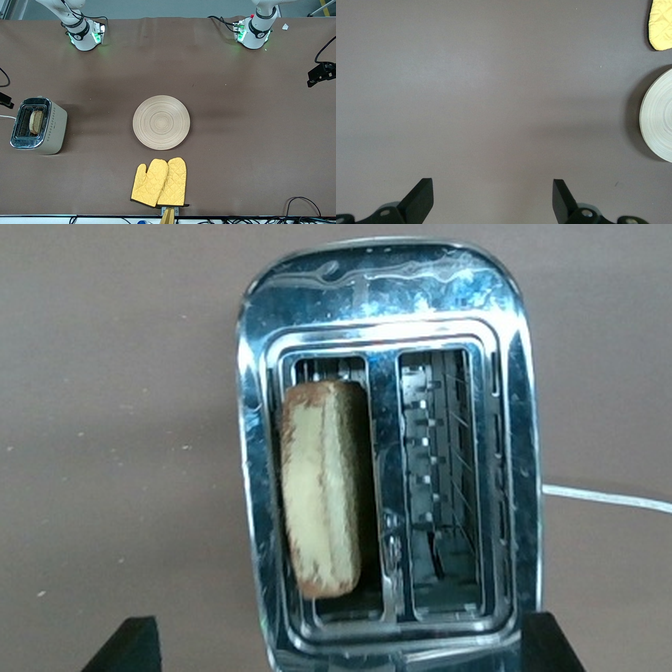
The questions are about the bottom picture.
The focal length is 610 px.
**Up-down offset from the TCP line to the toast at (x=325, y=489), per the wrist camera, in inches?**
Up by 0.3 inches

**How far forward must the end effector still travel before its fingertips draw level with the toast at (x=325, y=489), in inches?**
About 4.5 inches

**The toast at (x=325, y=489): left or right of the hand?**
Left

